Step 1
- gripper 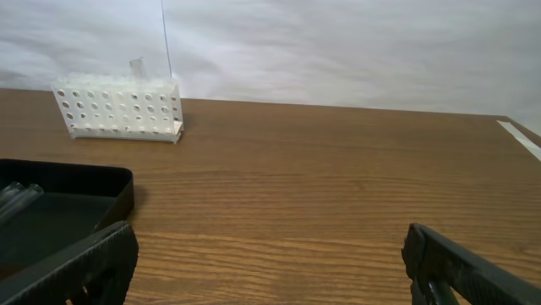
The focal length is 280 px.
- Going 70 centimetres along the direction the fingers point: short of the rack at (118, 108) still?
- nope
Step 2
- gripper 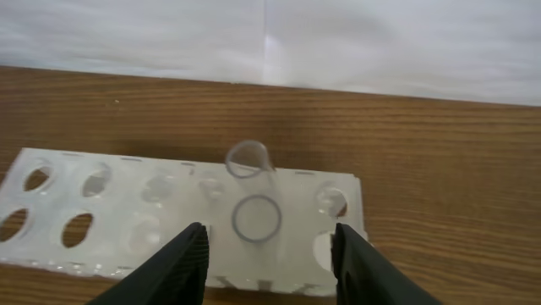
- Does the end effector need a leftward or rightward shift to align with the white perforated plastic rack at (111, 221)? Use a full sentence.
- For alignment with the white perforated plastic rack at (111, 221), the direction of travel is left.
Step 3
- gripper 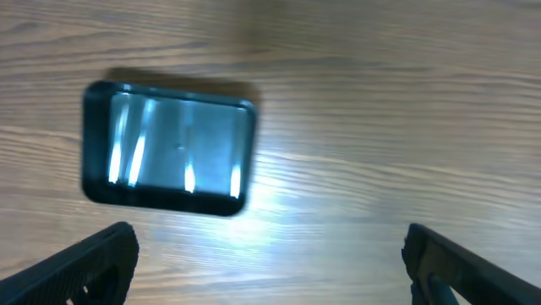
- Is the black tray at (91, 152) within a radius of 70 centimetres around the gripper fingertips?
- yep
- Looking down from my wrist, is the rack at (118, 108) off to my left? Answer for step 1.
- yep
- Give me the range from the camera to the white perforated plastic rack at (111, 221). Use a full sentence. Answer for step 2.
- From where the picture was taken, the white perforated plastic rack at (111, 221) is about 13.1 centimetres away.
